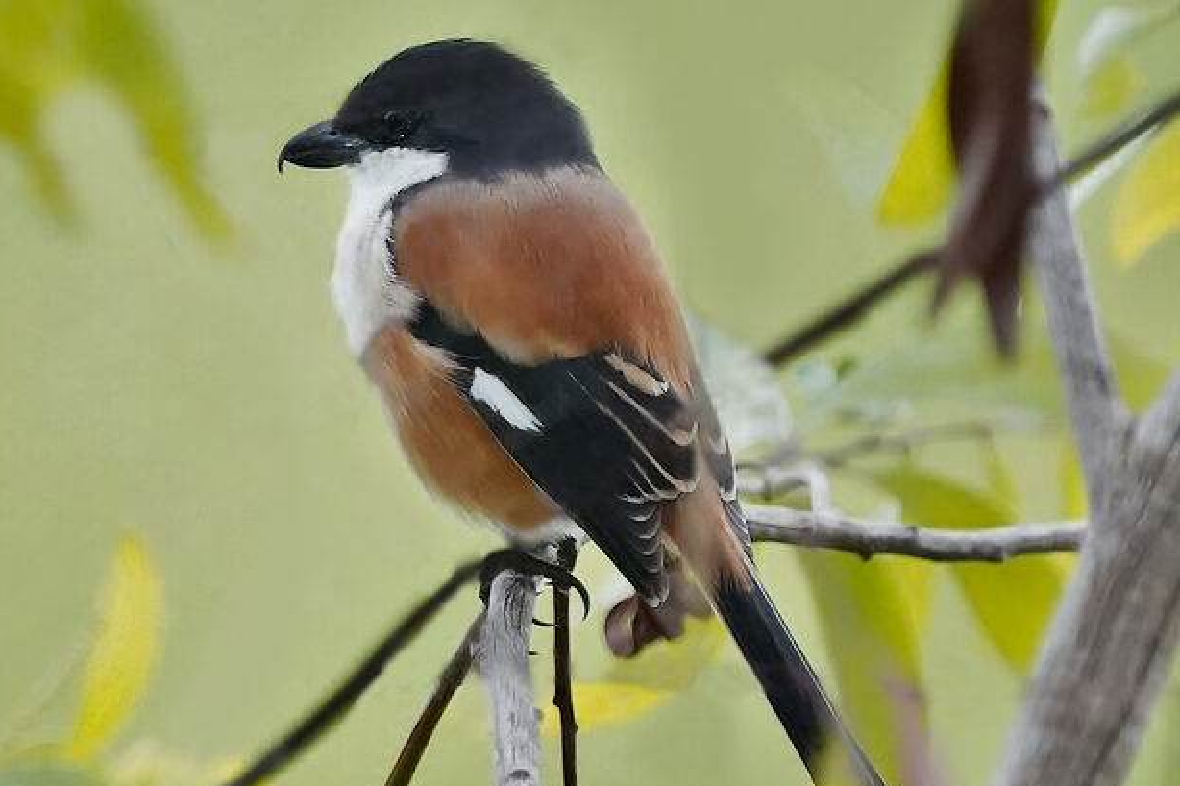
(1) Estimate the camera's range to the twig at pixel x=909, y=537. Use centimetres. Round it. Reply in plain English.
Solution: In this image, the depth of the twig at pixel x=909, y=537 is roughly 70 cm.
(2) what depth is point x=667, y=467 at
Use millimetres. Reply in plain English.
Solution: The depth of point x=667, y=467 is 889 mm.
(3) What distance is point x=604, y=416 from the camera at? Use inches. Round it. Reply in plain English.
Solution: Point x=604, y=416 appears at a camera distance of 36 in.
